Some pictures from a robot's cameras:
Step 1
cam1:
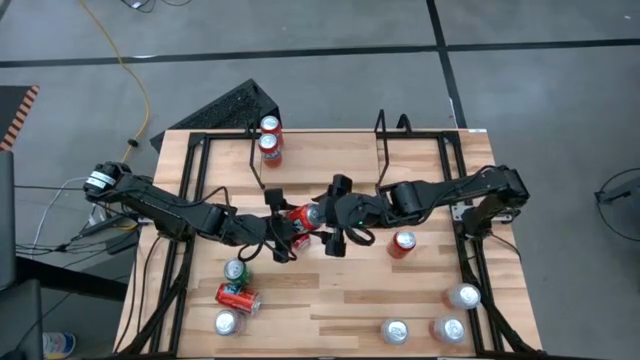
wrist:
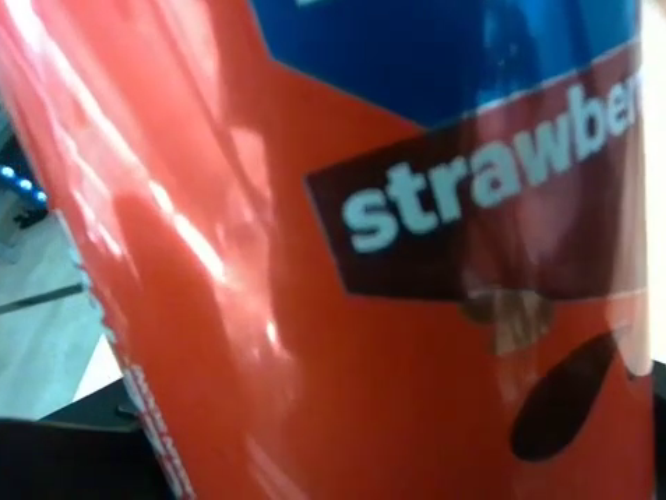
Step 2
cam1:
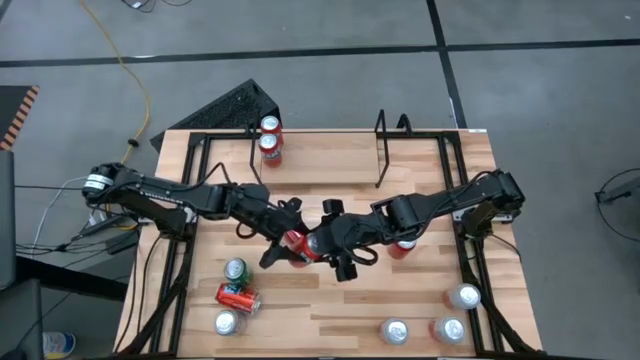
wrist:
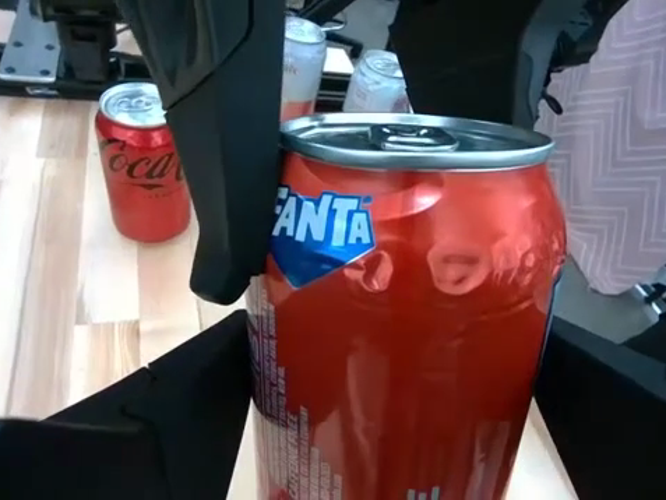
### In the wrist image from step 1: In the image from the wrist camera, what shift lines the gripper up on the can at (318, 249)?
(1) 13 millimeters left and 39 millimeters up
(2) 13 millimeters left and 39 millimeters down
1

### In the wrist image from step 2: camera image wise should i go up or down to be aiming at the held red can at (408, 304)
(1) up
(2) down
1

